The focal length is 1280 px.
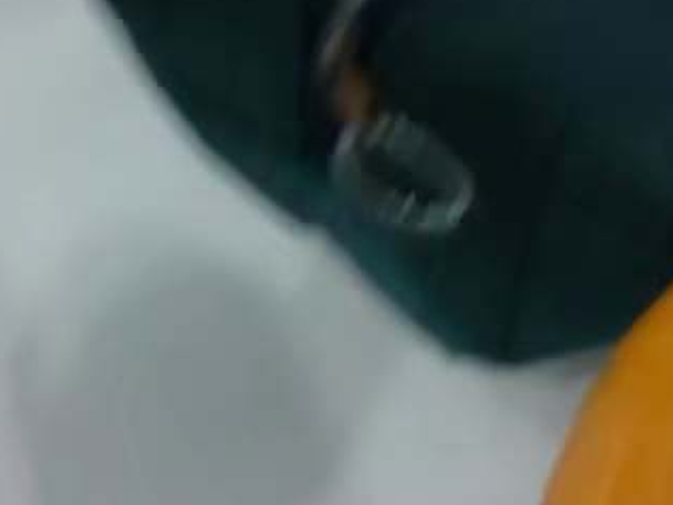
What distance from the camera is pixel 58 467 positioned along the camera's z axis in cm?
43.3

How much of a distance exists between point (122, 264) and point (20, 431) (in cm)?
6.7

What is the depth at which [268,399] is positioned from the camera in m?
0.40

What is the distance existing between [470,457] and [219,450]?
0.09m

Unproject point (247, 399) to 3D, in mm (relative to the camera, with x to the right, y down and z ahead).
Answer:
(-28, 46, 402)

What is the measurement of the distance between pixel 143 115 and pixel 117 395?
0.373 ft

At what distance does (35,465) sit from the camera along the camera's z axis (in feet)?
1.44

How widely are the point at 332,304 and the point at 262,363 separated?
0.03m

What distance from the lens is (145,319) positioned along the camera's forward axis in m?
0.44

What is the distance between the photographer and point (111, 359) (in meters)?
0.44

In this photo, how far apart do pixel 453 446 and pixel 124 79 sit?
21.7cm

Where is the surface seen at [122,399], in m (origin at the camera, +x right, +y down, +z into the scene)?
(-0.071, 0.049, 0.430)

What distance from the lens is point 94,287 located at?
18.00 inches

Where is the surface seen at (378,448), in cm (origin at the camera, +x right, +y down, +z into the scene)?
(1.2, 5.6, 37.1)

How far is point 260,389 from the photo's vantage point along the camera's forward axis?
1.317 feet

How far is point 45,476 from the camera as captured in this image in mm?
434

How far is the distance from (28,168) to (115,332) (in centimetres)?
9.8

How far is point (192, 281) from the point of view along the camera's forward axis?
0.43 m
